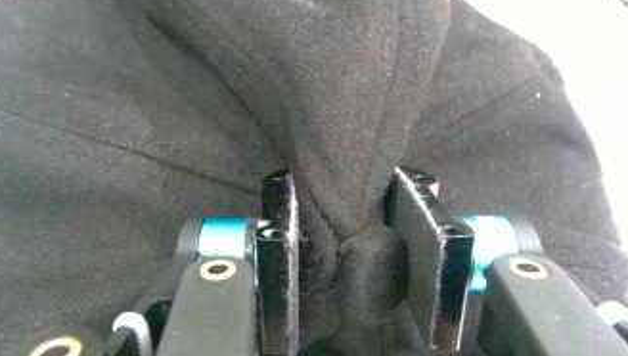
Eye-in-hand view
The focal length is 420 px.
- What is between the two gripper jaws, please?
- A bunched-up fold of dark fabric
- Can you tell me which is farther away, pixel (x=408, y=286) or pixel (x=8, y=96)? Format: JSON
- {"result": "pixel (x=8, y=96)"}
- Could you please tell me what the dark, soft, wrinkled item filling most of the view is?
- A piece of dark fabric
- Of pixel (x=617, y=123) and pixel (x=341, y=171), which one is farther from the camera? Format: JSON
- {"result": "pixel (x=617, y=123)"}
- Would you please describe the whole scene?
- A close-up view shows a gripper with two shiny black jaws around a bunched fold of dark, wrinkled fabric. The gripper has grey parts with brass-coloured rings and bright blue pieces on both sides. A bright, pale background is visible at the upper right.
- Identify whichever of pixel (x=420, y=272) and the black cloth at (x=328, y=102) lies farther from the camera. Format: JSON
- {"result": "black cloth at (x=328, y=102)"}
